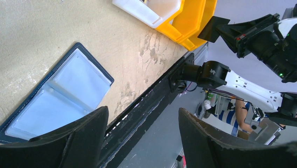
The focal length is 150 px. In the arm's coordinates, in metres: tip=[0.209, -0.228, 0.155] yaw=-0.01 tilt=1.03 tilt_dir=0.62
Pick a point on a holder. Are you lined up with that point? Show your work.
Holder: pixel (199, 21)
Going straight down, the gripper lands at: (69, 83)
Gap right in the image ≈ 0.323 m
Gap up in the image ≈ 0.109 m
Image right, in the arm's axes = (cos(yaw), sin(yaw)) = (cos(-0.01), sin(-0.01)) = (1.000, -0.010)
Image up, in the arm's axes = (-sin(yaw), cos(yaw)) = (0.010, 1.000)
Move = gap right * image right + gap up * image up = 0.323 * (1.000, -0.010) + 0.109 * (0.010, 1.000) = (0.324, 0.106) m
New position = tip + move = (0.209, -0.228) + (0.324, 0.106) = (0.533, -0.122) m
Length of the move = sqrt(0.324^2 + 0.106^2) = 0.341 m
Lined up (within 0.02 m)? 0.341 >= 0.02, so no
